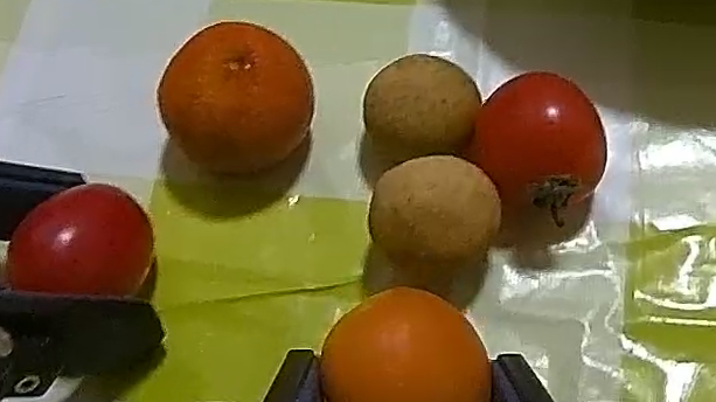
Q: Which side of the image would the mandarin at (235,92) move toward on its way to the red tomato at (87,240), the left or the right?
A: left
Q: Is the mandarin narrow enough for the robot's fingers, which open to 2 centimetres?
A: no
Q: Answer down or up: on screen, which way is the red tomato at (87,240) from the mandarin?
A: down
